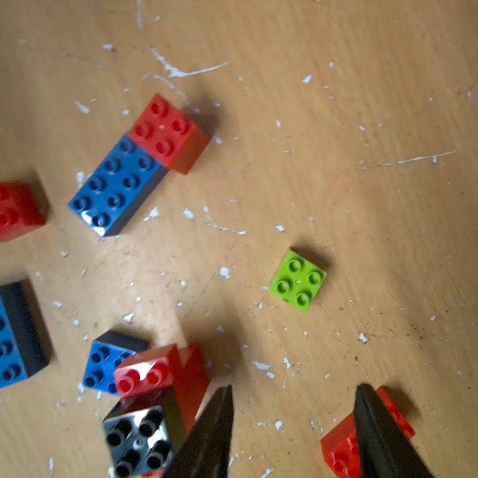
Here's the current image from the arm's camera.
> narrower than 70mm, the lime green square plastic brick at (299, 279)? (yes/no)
Yes.
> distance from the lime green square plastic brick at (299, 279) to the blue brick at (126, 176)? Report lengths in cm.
Around 13.3cm.
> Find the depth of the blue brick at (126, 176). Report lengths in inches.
It's 8.0in away.
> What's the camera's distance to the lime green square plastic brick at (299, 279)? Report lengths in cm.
Approximately 21.4cm.
